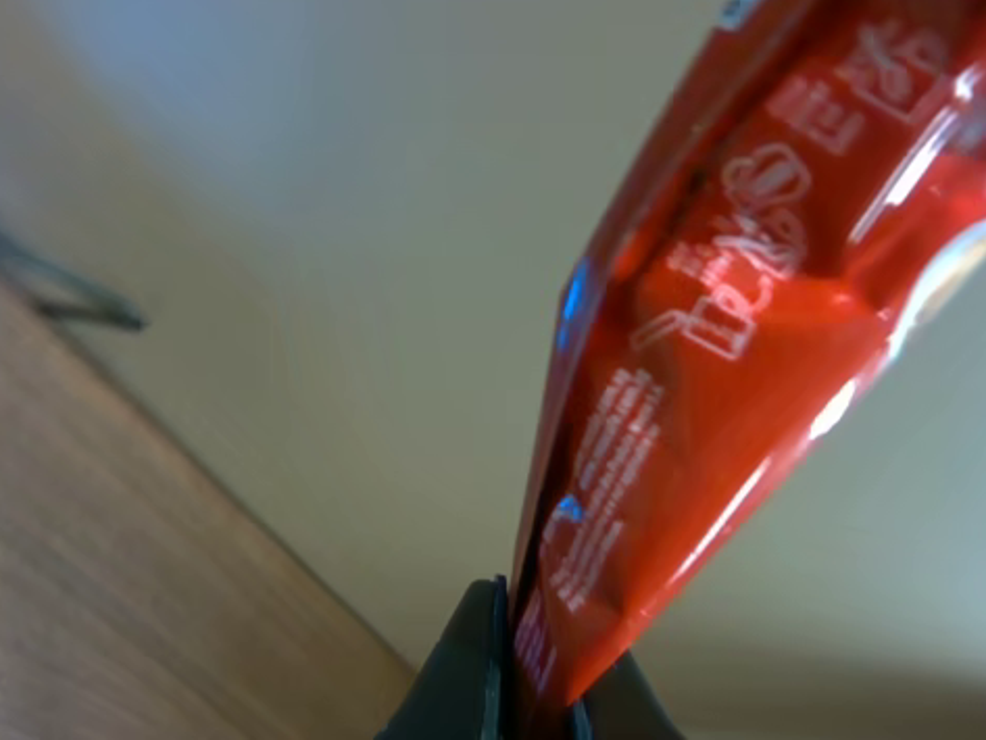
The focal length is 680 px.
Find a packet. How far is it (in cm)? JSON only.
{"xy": [876, 117], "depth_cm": 5.3}
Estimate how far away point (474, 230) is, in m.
0.281
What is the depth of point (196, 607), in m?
0.448
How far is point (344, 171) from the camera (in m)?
0.268
